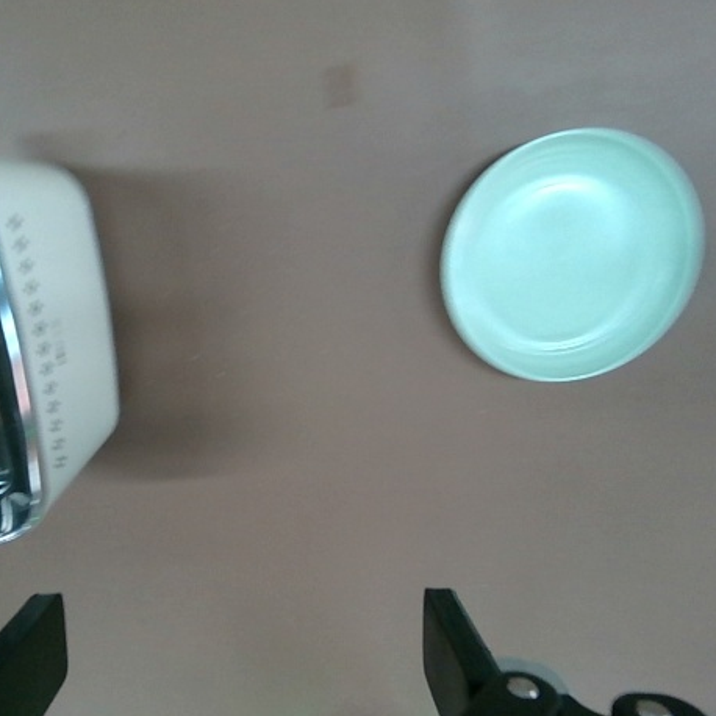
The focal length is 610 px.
Test: the blue plate at (571,258) width greater than 0.42 m? Return a boolean.
false

